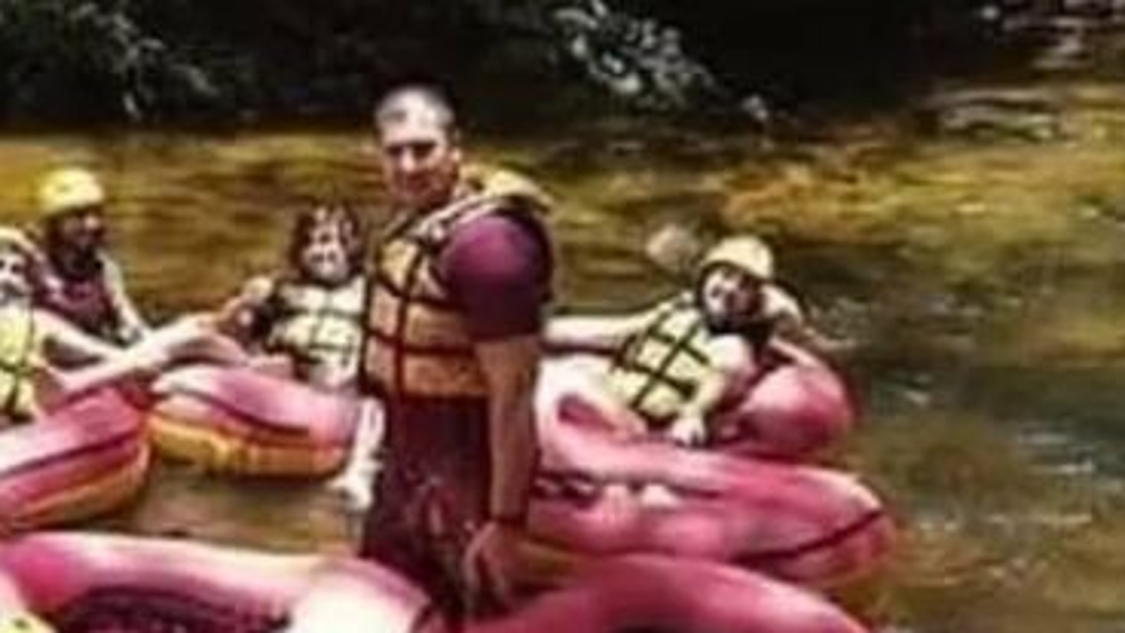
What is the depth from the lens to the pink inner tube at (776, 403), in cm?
839.8
